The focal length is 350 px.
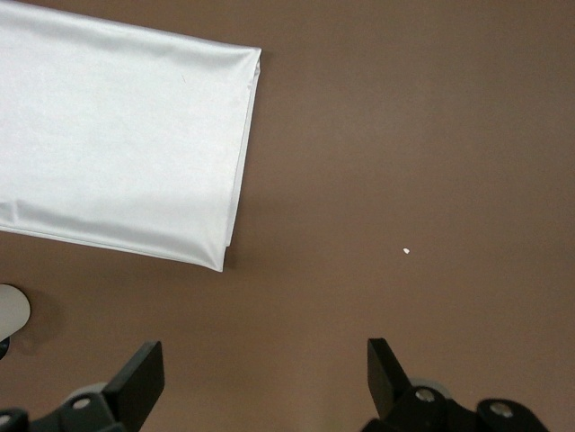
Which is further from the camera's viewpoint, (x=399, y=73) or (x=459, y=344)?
(x=459, y=344)

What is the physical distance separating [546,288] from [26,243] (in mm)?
881

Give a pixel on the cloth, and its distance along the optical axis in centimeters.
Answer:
(117,134), 54.3 centimeters

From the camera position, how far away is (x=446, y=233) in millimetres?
571

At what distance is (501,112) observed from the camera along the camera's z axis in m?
0.541

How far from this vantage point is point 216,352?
0.604 meters

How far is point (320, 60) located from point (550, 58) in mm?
352

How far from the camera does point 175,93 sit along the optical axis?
533 millimetres

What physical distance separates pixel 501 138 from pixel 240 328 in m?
0.530

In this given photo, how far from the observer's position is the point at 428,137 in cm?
54.7

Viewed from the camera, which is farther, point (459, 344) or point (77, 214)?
point (459, 344)

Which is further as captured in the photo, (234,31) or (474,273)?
(474,273)

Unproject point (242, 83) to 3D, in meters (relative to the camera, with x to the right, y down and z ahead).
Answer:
(-0.073, -0.204, 0.529)

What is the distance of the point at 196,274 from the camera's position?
0.583 metres

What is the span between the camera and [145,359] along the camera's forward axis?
13.1 cm

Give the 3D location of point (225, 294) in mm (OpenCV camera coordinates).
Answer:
(-109, 131, 588)

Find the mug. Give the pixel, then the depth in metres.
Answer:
[11,310], 0.550 metres

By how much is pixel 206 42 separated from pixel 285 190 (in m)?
0.252

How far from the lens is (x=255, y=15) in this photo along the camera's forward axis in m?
0.519
